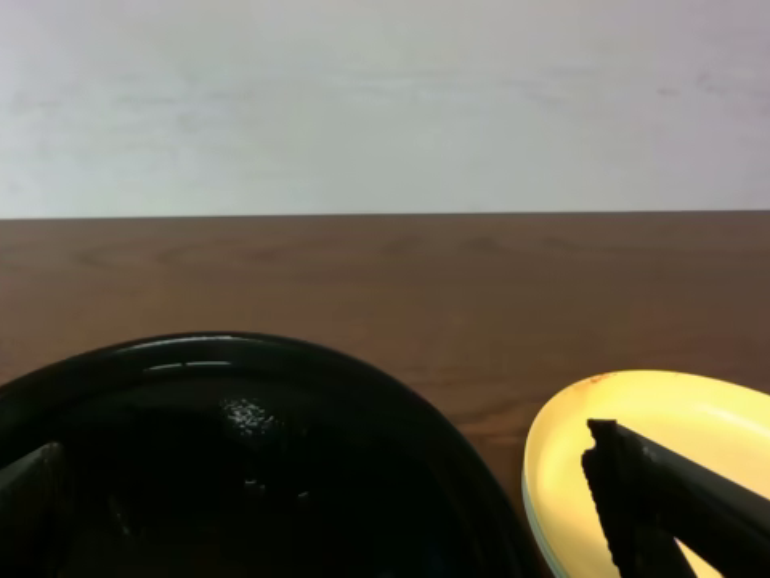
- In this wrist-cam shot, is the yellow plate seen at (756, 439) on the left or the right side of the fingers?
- Right.
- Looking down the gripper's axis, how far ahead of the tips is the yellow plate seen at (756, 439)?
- 0.163 meters.
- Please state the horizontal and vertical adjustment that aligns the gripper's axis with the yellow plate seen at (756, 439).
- 0.251 meters to the right, 0.132 meters down.
